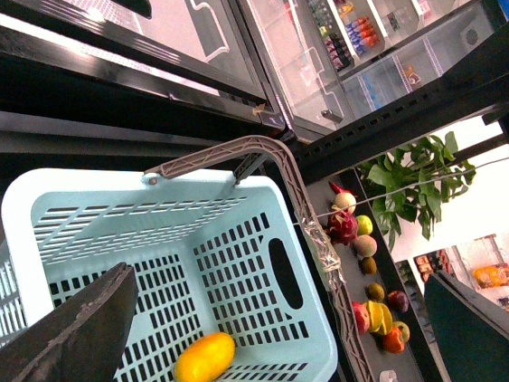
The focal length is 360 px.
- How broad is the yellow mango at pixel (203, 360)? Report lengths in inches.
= 2.3
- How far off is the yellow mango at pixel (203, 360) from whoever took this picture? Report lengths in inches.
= 19.2
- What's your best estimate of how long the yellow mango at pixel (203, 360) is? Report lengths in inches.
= 4.0
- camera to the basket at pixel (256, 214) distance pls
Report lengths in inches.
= 21.5
